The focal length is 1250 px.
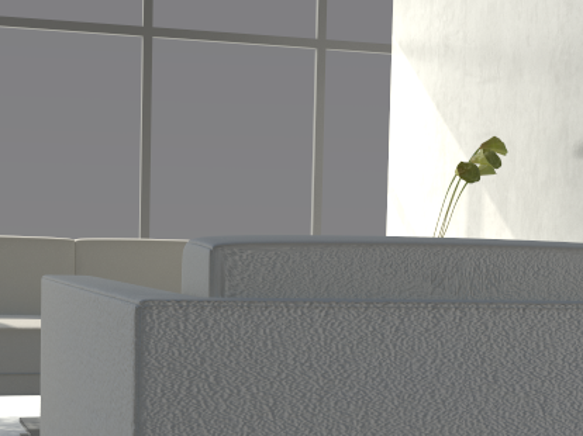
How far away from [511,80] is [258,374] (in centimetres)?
374

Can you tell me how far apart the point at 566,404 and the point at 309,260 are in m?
0.32

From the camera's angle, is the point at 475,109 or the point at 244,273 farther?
the point at 475,109

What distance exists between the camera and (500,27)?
490cm

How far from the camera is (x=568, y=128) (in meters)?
4.38

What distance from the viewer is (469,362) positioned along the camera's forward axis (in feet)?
4.25

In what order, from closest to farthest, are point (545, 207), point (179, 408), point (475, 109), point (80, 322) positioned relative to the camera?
point (179, 408), point (80, 322), point (545, 207), point (475, 109)

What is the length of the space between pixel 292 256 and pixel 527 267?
0.90 feet

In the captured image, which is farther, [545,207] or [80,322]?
[545,207]

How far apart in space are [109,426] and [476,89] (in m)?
3.94

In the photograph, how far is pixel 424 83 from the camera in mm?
5568

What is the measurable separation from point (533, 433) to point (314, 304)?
0.92ft

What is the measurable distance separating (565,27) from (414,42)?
1.32 metres

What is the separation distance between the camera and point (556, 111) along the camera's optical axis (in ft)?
14.6

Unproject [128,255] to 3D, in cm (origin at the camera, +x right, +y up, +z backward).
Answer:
(-60, -14, -461)

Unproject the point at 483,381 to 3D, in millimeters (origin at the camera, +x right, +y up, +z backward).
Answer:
(201, -171, -1298)

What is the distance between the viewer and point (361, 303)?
4.15 feet

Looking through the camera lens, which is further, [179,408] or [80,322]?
[80,322]

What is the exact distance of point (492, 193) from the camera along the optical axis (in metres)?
4.91

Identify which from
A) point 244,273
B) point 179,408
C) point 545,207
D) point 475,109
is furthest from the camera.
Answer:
point 475,109

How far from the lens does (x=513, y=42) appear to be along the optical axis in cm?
480

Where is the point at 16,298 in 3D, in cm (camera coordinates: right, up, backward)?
(-99, -29, -448)

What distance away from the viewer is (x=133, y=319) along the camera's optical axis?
120cm
